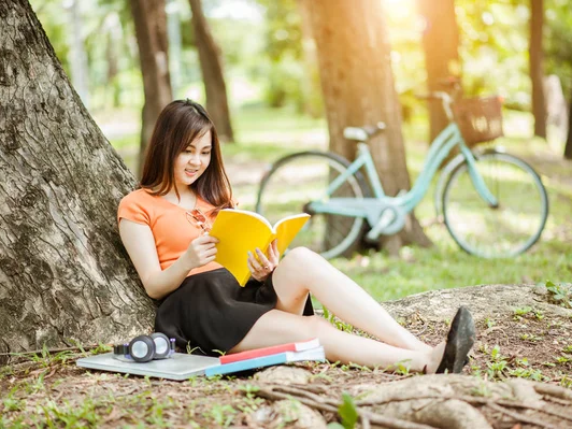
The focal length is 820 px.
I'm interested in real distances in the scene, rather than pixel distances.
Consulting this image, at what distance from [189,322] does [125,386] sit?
50 centimetres

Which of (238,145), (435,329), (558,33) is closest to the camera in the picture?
(435,329)

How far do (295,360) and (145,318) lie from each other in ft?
3.12

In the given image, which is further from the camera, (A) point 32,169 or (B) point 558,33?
(B) point 558,33

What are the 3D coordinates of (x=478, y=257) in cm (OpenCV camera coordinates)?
(166, 37, 700)

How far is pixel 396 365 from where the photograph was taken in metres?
3.26

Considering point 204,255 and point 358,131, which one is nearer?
point 204,255

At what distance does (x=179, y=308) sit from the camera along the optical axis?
3592mm

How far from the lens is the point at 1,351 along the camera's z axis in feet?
11.9

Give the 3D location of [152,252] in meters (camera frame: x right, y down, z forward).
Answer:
(-0.59, 0.16, 3.58)

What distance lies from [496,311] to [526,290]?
0.39 m

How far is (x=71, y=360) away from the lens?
351cm

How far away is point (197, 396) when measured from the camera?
2.96 meters

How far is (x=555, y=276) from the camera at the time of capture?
19.5 ft

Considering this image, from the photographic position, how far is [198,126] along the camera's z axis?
365cm

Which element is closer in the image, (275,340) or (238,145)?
(275,340)

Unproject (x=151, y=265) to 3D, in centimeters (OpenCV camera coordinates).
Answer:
(-59, 22, 357)

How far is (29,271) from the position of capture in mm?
3585

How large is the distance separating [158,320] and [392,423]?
4.38 ft

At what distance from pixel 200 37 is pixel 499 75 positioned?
15863 mm

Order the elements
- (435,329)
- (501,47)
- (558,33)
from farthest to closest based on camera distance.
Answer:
(558,33) → (501,47) → (435,329)

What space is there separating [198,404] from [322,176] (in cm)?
782

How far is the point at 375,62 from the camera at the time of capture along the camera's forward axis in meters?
7.00
